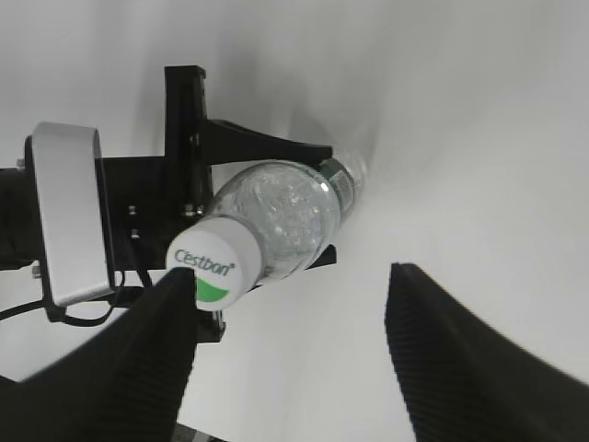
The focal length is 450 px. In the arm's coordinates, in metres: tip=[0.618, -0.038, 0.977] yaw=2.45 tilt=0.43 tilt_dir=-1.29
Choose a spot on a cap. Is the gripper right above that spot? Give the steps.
Cap: pixel (213, 260)
Spot straight below the gripper: (397, 183)
Error right in the image ≈ -0.044 m
Error up in the image ≈ -0.004 m
Image right, in the arm's axes = (cos(yaw), sin(yaw)) = (cos(2.45), sin(2.45)) = (-0.770, 0.638)
Image up, in the arm's axes = (-sin(yaw), cos(yaw)) = (-0.638, -0.770)
Move = error right × image right + error up × image up = -0.044 × (-0.770, 0.638) + (-0.004) × (-0.638, -0.770) = (0.036, -0.025) m
Target = tip + move = (0.618, -0.038) + (0.036, -0.025) = (0.654, -0.063) m
Length of the move = √(0.036² + (-0.025)²) = 0.044 m
Lined up (within 0.02 m)? 0.044 ≥ 0.02, so no
